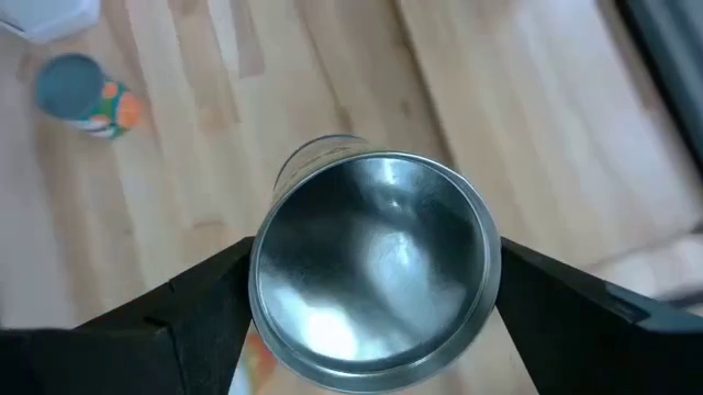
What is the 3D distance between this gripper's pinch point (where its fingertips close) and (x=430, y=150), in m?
0.284

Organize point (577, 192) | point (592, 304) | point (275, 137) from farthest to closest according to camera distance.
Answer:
1. point (275, 137)
2. point (577, 192)
3. point (592, 304)

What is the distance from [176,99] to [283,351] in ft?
1.219

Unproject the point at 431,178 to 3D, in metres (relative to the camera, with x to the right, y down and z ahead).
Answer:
(0.019, -0.005, 0.086)

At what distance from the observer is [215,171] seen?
370mm

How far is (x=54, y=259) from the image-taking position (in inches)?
13.90

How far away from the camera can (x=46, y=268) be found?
352 millimetres

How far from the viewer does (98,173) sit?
0.369 m

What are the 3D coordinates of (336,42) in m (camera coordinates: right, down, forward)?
(-0.016, -0.173, 0.397)

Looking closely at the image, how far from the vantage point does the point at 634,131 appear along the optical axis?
1.101ft

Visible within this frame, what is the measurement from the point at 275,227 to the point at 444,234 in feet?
0.139

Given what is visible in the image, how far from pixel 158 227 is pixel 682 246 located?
51.3 cm

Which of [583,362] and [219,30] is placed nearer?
[583,362]

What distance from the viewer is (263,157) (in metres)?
0.373

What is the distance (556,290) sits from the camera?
0.076 meters

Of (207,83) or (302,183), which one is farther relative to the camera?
(207,83)

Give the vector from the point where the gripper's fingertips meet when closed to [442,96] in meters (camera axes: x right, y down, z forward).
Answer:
(0.077, -0.116, 0.232)

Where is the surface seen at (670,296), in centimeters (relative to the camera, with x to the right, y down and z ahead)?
(31.6, 9.8, 34.9)

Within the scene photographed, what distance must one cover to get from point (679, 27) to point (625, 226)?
0.247m

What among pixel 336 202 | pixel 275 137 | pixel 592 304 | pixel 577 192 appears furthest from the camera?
pixel 275 137

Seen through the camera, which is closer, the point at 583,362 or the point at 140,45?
the point at 583,362

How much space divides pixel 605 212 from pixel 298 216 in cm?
33.9

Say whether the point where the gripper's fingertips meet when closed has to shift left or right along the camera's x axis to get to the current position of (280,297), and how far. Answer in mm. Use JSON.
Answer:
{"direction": "left", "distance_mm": 28}

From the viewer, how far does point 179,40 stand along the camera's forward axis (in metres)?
0.396

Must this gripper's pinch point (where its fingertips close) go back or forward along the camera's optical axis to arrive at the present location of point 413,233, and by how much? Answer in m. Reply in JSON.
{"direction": "back", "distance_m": 0.018}

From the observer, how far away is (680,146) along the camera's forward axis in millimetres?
373

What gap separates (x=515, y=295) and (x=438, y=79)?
29.2 centimetres
